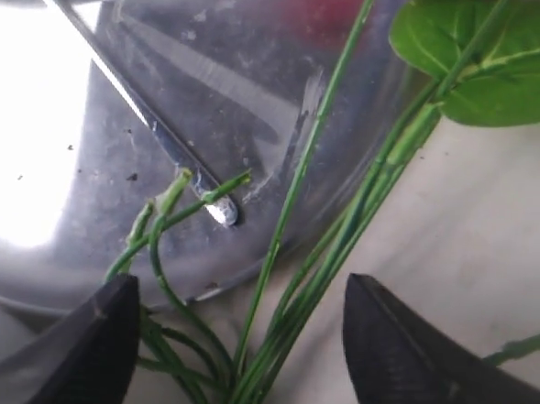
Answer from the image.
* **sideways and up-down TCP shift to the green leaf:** 8 cm to the right / 5 cm up.
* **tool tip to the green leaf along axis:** 4 cm.
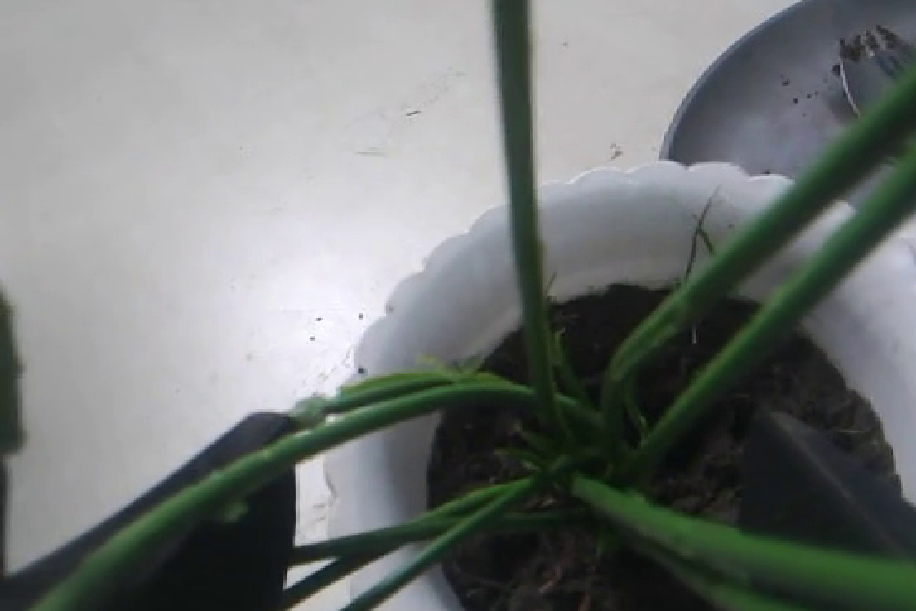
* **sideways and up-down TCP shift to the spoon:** 11 cm to the right / 3 cm up.
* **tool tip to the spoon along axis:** 17 cm.
